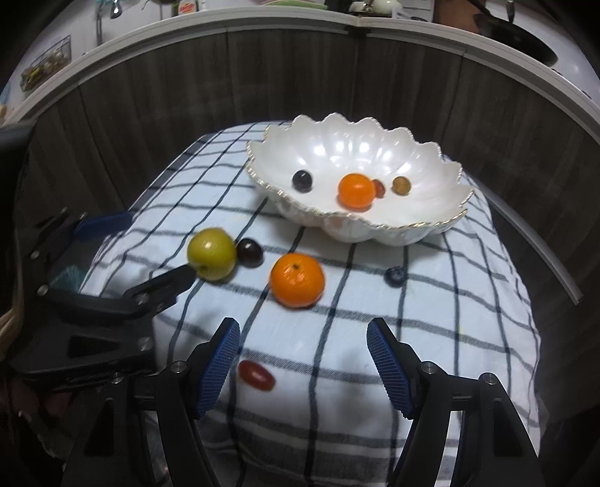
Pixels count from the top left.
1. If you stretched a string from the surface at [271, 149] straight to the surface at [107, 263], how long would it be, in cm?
27.0 centimetres
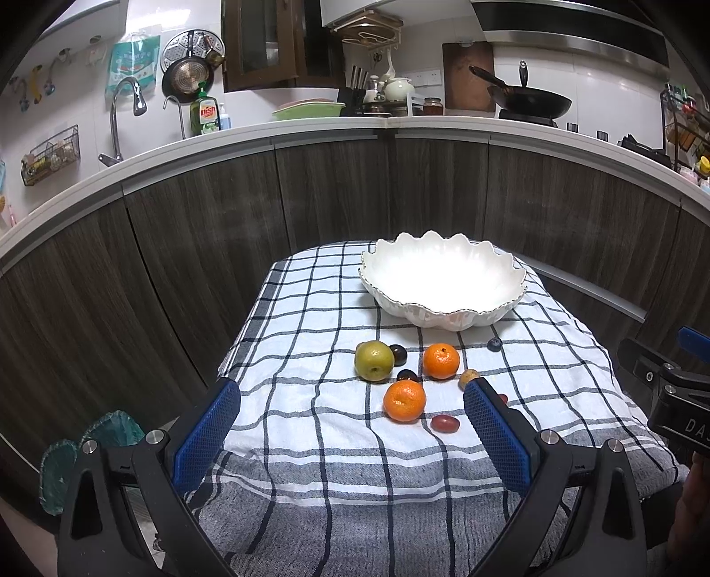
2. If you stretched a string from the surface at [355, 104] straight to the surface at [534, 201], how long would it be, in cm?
98.6 centimetres
